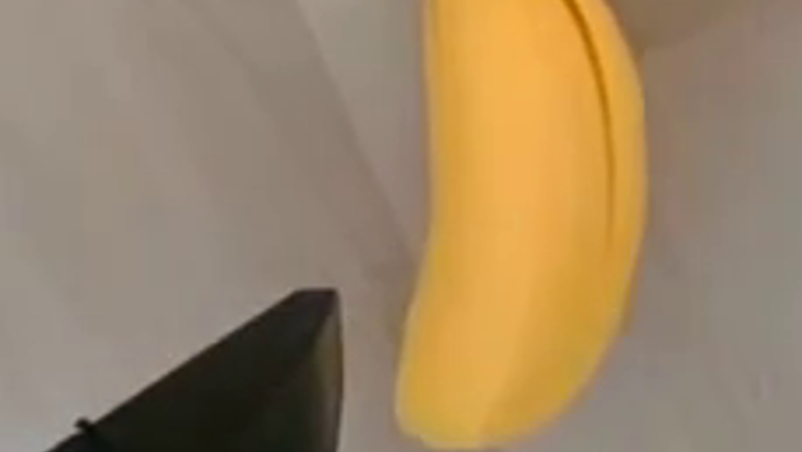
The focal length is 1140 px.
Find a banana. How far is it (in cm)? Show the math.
Location: (527, 57)
Opposite edges: (432, 176), (645, 183)
Size in pixels = √((645 − 432)² + (183 − 176)²) = 213 px
Actual size ≈ 3.6 cm
Depth = focal length × actual size ÷ size in pixels = 1140 × 3.6 ÷ 213 = 19.3 cm
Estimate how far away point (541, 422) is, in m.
0.202
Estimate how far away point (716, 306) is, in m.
0.207
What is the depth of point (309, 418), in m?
0.091
